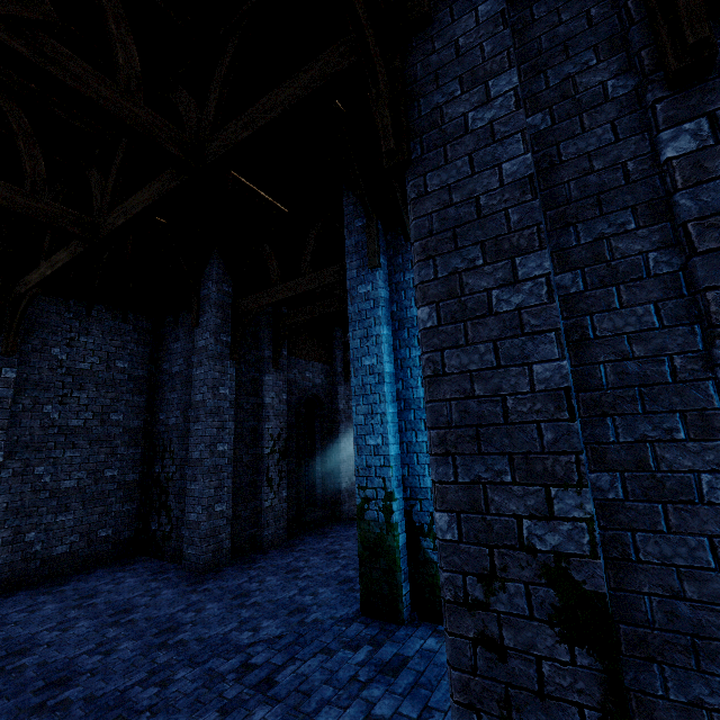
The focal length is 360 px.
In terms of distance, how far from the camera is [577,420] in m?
2.36

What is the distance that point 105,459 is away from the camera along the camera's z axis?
395 inches

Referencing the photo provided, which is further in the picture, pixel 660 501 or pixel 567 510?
pixel 660 501

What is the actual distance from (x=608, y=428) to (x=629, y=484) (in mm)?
379

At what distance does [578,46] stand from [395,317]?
4563mm

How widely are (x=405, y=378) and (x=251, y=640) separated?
4864 millimetres

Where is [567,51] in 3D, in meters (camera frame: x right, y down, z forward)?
(1.78, -2.65, 3.08)

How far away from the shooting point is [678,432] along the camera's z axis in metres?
2.32

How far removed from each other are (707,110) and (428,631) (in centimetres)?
682

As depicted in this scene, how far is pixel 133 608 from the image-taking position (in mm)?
6898

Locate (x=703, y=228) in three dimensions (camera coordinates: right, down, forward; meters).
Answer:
(2.25, -0.86, 2.36)

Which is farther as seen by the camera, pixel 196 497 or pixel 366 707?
pixel 196 497

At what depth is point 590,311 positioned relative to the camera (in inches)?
106

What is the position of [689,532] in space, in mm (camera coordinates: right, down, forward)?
(2033, 1067, 2225)

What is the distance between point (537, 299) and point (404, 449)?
4586 mm

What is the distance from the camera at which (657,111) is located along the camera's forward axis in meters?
2.60

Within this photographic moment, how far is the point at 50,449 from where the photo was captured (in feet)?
29.7

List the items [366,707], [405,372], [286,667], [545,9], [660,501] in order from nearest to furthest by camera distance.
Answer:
[660,501], [545,9], [366,707], [286,667], [405,372]

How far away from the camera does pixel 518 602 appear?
222cm

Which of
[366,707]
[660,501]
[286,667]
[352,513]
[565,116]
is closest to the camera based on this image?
[660,501]

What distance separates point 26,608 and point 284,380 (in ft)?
24.7

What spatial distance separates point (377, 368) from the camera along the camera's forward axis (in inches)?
266

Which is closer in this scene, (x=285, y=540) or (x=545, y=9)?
(x=545, y=9)
